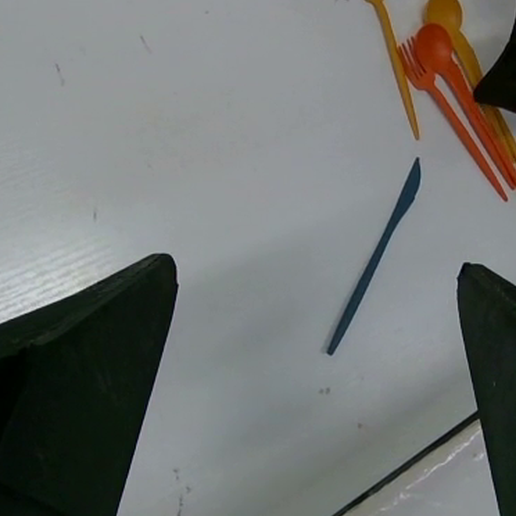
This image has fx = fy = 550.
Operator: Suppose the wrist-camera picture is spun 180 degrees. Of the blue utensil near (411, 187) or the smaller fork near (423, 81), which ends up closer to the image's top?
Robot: the blue utensil
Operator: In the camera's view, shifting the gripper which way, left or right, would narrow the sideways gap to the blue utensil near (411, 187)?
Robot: right
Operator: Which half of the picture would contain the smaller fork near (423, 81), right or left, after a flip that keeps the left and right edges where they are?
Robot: right
